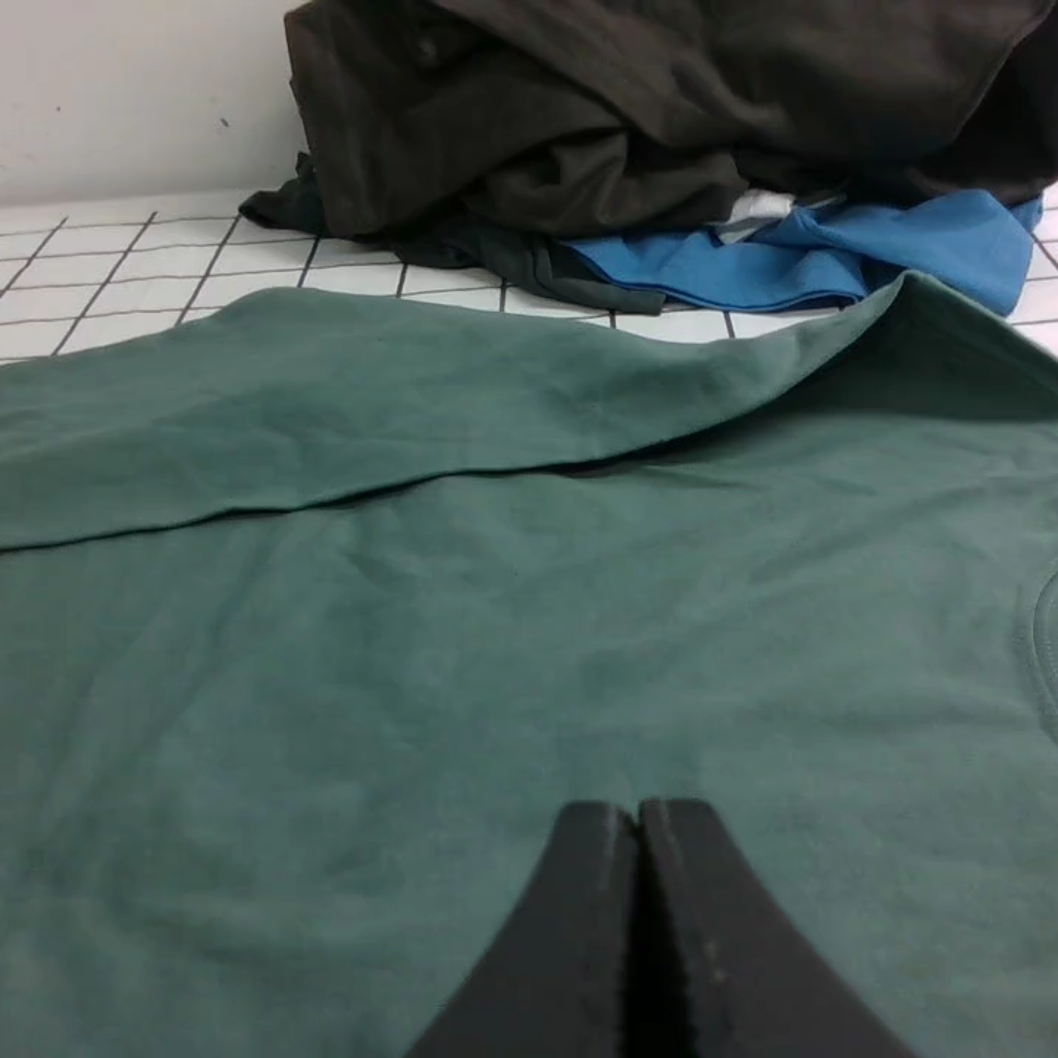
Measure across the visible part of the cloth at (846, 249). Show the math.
Actual size ≈ 19.6 cm
Edges: (570, 245), (1030, 253)
Size in the image = √((1030 − 570)² + (253 − 245)²) = 460 px
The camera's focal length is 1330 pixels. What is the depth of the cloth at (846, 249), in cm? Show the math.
Distance = focal length × actual size ÷ size in the image = 1330 × 19.6 ÷ 460 = 56.7 cm
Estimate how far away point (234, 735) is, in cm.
36.5
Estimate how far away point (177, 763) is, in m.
0.357
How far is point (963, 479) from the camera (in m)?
0.444
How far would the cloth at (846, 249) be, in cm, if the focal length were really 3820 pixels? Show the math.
Distance = focal length × actual size ÷ size in the image = 3820 × 19.6 ÷ 460 = 162.8 cm
